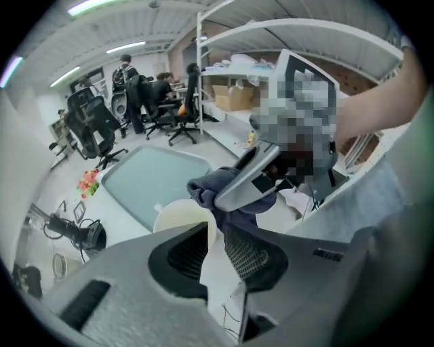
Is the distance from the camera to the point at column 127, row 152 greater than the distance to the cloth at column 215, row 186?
yes
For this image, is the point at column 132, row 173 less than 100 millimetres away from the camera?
no
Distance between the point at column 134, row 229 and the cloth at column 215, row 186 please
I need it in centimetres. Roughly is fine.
approximately 22 centimetres
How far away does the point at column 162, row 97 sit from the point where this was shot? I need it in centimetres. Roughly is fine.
approximately 156 centimetres
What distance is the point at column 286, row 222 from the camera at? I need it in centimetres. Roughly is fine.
approximately 79 centimetres
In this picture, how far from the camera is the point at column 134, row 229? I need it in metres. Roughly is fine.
approximately 0.18 metres
